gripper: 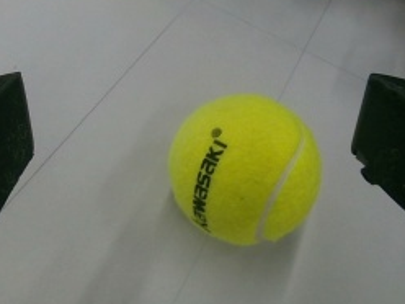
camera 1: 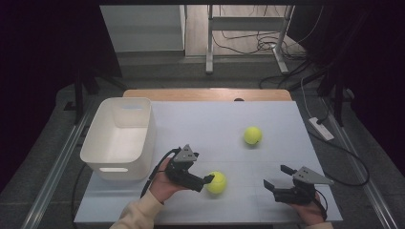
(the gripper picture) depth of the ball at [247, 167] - 0.13 m.
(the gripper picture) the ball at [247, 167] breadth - 0.06 m.
